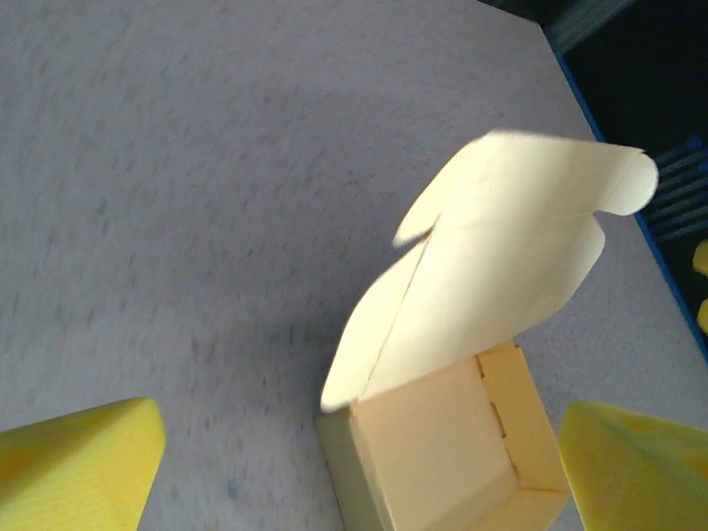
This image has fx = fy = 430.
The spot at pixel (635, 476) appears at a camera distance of 3 inches.
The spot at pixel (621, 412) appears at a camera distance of 3 inches.
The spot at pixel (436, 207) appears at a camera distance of 6 inches.
